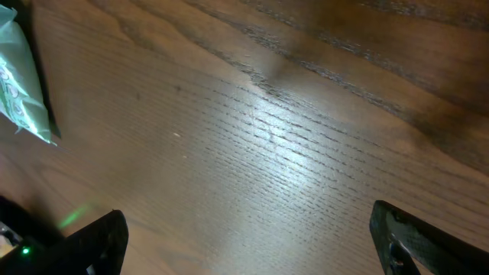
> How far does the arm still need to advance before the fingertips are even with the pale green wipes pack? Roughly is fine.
0.13 m
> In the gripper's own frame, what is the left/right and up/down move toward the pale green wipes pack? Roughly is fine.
left 0.19 m, up 0.00 m
